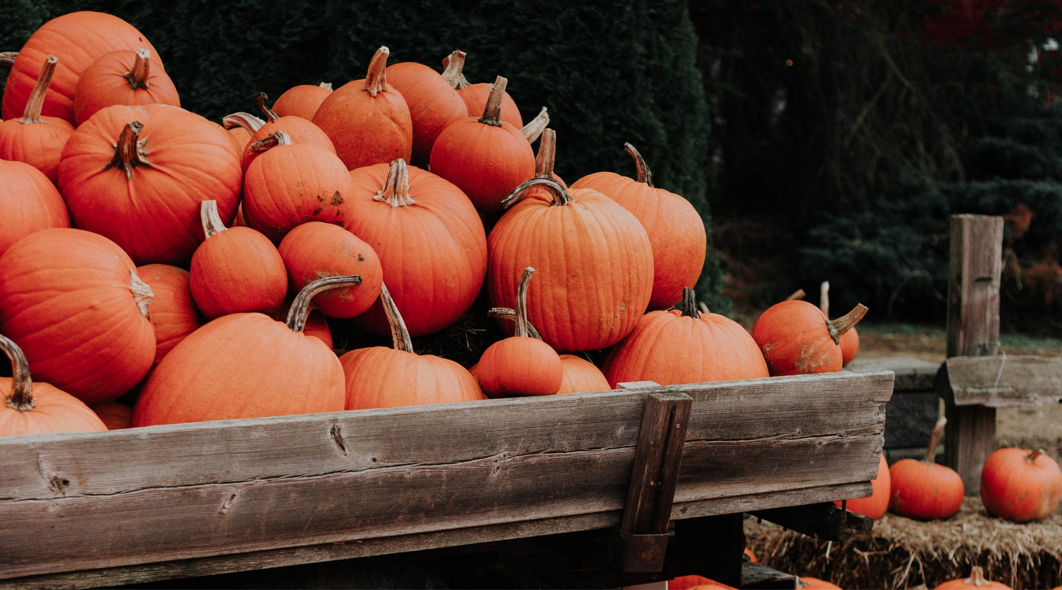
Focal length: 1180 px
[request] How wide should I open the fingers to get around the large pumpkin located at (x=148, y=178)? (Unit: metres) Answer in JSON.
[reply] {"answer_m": 0.27}
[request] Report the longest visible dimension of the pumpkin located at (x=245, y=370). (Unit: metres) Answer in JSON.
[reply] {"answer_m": 0.27}
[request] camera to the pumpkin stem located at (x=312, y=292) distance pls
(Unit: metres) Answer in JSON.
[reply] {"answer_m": 1.68}
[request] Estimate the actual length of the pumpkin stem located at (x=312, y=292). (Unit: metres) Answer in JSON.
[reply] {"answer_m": 0.13}
